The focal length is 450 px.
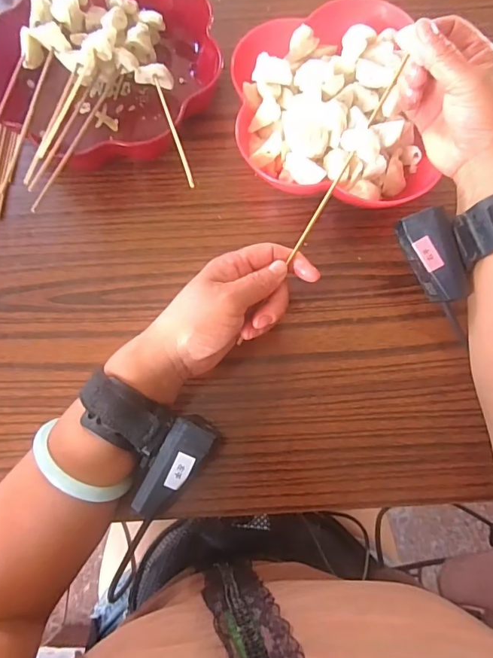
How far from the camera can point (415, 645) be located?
7.59 inches

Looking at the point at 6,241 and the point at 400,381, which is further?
the point at 6,241

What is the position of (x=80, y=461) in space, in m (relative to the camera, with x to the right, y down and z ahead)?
(-0.103, 0.082, 0.281)

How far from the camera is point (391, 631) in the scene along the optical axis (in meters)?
0.20

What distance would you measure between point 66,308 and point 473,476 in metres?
0.34

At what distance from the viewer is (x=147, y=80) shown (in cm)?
39.5

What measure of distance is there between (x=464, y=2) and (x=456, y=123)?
0.25 metres

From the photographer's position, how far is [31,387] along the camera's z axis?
0.35 m

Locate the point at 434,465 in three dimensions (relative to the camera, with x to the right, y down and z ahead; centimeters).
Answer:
(13.9, 10.1, 33.4)

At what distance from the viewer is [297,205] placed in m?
0.39

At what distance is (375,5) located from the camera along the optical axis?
39.4cm

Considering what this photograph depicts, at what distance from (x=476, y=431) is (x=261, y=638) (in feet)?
0.70

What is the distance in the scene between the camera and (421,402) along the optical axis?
0.35 m

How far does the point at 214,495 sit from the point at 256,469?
36mm

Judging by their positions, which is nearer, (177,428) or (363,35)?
(177,428)

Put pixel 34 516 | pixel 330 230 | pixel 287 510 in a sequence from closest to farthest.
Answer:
1. pixel 34 516
2. pixel 287 510
3. pixel 330 230

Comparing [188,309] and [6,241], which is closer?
[188,309]

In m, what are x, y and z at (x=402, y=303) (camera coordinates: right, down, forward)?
(0.127, -0.021, 0.365)

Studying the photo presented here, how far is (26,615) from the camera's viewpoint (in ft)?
0.91

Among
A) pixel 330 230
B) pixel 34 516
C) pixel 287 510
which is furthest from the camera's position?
pixel 330 230

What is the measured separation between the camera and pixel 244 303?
30.0cm

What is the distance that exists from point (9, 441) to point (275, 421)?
0.667 ft

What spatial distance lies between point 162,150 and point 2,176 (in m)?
0.15
